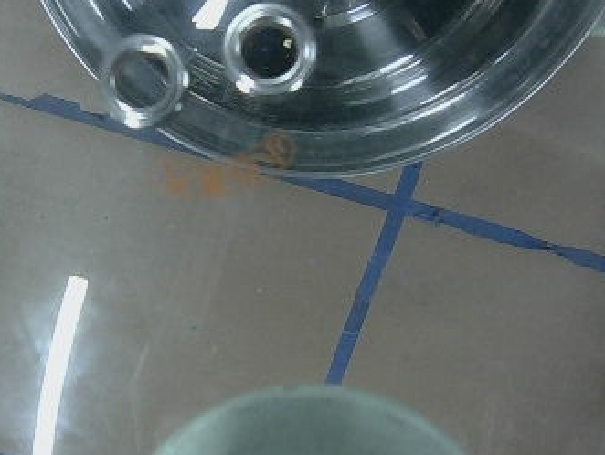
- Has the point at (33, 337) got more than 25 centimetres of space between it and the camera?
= Yep
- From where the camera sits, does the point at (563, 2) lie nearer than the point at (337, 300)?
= Yep
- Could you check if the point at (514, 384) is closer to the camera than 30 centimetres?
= Nope
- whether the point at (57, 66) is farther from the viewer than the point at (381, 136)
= Yep
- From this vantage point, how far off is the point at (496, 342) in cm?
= 52.5
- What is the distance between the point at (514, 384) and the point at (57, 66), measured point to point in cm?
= 33.0
